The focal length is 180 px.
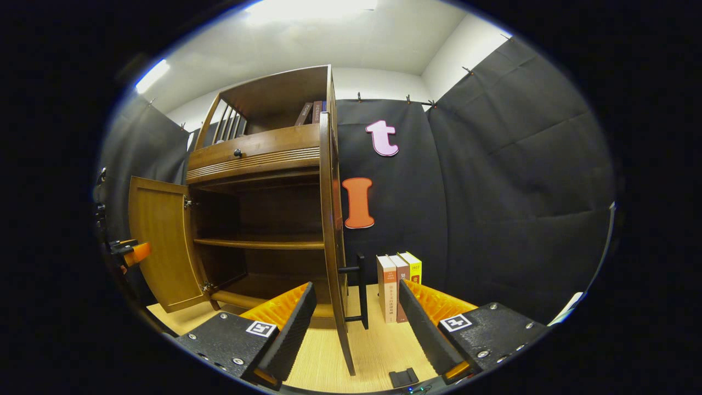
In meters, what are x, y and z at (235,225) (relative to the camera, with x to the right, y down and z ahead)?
(-0.687, 0.156, 0.850)

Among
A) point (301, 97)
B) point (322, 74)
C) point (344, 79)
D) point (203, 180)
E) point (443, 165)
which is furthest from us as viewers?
point (344, 79)

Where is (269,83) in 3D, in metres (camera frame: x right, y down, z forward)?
(-0.418, -0.672, 0.610)

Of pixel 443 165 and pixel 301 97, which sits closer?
pixel 301 97

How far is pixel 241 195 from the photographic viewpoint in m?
0.880

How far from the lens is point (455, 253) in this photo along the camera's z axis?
36.26 inches

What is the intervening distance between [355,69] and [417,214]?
2.285 metres

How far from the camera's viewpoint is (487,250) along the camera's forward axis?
681mm

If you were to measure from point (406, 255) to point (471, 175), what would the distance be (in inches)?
26.00

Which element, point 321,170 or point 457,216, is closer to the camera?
point 321,170

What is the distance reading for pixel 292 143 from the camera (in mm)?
482

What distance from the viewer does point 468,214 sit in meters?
0.858

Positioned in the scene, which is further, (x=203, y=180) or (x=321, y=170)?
(x=203, y=180)

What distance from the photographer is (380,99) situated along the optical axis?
46.17 inches

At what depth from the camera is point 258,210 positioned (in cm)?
87.8

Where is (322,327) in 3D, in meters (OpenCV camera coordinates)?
(-0.115, 0.540, 0.493)

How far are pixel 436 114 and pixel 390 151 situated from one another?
57.0 cm

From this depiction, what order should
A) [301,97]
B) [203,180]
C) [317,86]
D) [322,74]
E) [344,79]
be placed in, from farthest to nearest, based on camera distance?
[344,79]
[301,97]
[317,86]
[322,74]
[203,180]

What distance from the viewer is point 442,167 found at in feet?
3.584

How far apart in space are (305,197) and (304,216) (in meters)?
0.113

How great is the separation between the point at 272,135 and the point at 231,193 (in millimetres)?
589

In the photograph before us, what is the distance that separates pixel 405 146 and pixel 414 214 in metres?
0.524

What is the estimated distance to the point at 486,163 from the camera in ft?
2.361
